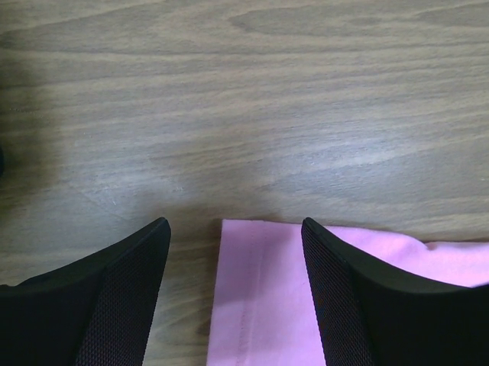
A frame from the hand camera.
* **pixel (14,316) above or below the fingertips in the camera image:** below
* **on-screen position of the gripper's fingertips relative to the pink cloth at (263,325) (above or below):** above
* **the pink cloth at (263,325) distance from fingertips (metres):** 0.07
